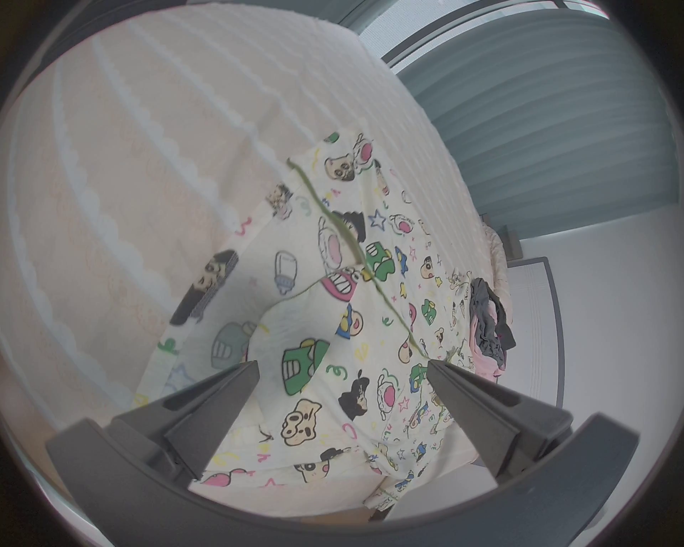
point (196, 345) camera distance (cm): 9.8
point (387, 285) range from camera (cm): 22.4
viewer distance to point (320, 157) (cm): 19.6
